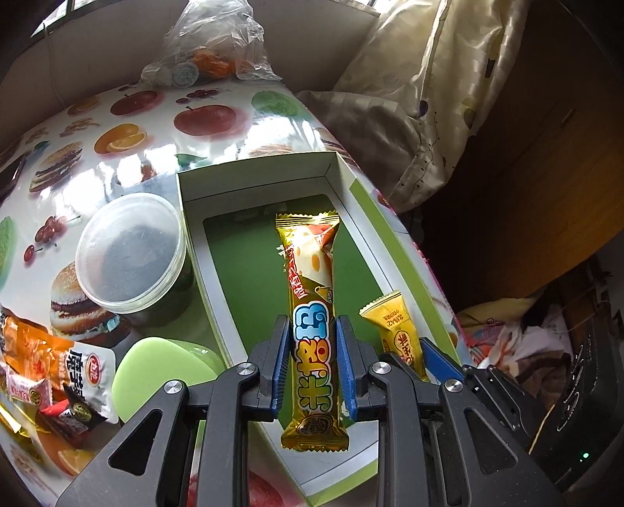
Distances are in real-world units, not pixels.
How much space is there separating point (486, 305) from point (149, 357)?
935mm

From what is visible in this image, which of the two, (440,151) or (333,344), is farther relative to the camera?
(440,151)

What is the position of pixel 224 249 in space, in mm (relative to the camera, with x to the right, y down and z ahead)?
(-64, -9, 172)

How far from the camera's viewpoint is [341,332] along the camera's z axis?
0.337 feet

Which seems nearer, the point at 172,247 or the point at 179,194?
the point at 172,247

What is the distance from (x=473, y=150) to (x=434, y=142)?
0.239m

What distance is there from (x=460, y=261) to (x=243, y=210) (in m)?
0.853

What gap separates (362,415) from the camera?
0.065 meters

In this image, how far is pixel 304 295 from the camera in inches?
4.49

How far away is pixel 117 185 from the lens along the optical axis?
0.169m

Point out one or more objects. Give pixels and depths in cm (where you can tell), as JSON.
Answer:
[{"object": "long gold snack bar", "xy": [312, 281], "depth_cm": 11.6}, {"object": "curtain", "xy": [429, 78], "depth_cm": 34.6}, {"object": "plastic bag", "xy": [211, 47]}, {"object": "clear lidded tub", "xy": [131, 254]}, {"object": "open green box", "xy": [250, 183], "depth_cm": 19.8}, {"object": "pale green lid", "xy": [156, 371], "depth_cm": 7.5}]

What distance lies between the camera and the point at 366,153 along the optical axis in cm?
49.6

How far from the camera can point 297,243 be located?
0.125 m

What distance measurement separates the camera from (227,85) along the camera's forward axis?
29.8 cm

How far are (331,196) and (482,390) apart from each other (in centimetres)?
21.2

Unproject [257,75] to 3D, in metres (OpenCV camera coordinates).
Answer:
(-0.081, -0.286, 0.279)

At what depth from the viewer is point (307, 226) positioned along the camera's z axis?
13.2 centimetres

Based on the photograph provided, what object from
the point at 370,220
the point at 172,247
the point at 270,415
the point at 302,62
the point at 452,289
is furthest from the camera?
the point at 452,289
